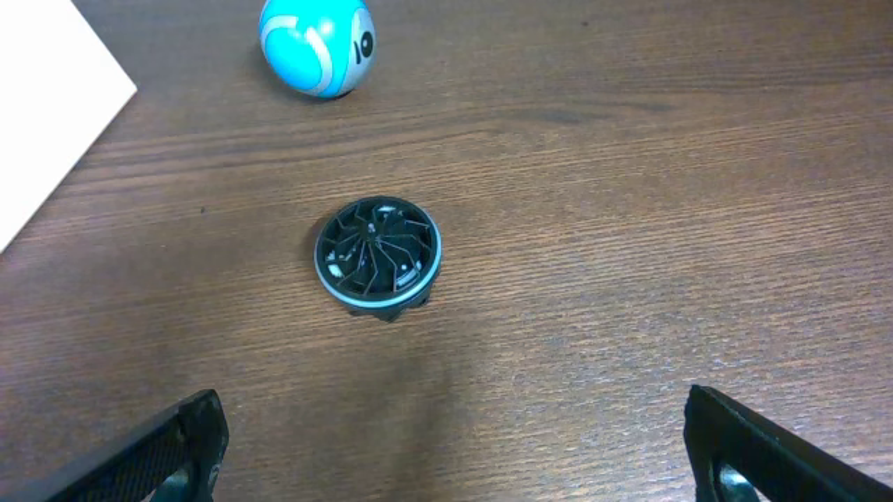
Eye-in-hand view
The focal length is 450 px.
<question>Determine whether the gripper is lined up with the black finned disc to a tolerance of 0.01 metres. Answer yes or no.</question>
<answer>No</answer>
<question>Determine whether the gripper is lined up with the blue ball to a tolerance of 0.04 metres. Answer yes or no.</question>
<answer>No</answer>
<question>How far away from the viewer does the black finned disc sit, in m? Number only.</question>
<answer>0.184</answer>
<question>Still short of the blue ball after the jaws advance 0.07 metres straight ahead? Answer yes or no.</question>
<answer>Yes</answer>
